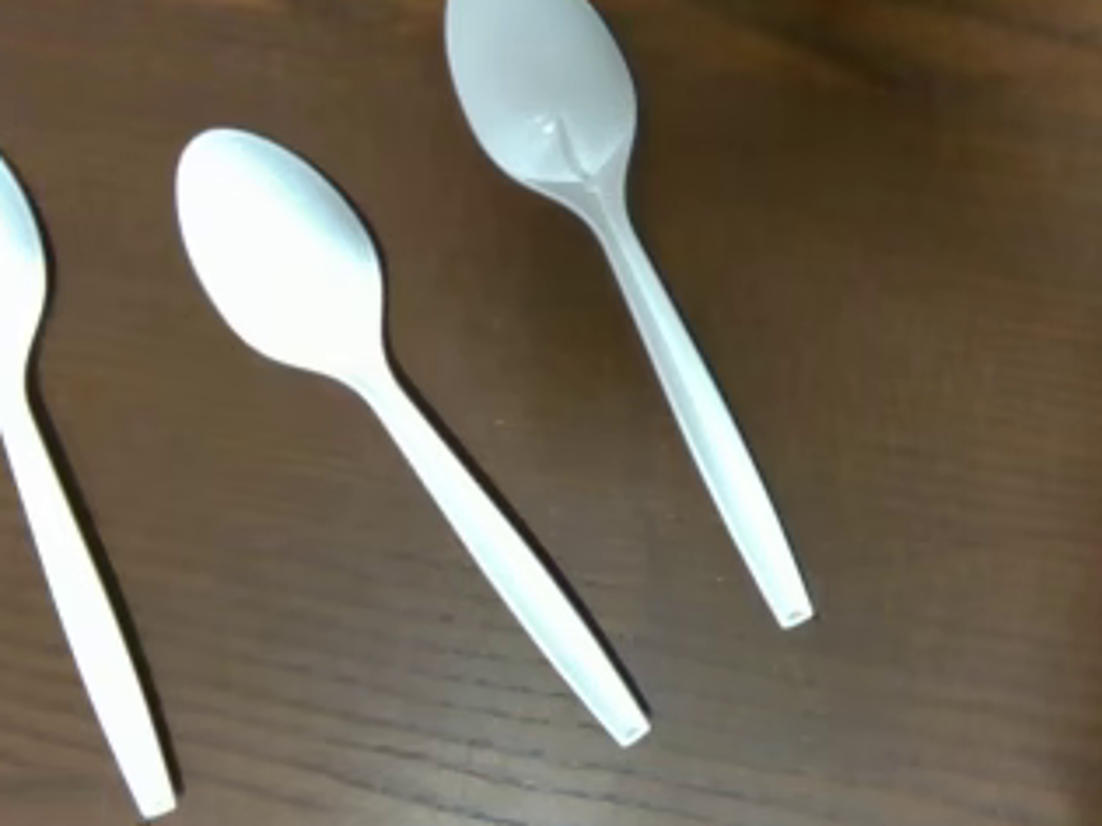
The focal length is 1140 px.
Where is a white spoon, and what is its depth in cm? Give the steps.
Location: (278, 236)
Edges: (197, 142), (642, 735)
Span in the image = sqrt((642 - 197)^2 + (735 - 142)^2) = 741 px
True span: about 16.8 cm
Depth = focal length * true span / span in the image = 1140 * 16.8 / 741 = 25.8 cm
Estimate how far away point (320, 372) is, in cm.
25.6
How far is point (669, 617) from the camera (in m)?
0.261
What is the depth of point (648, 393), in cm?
25.9
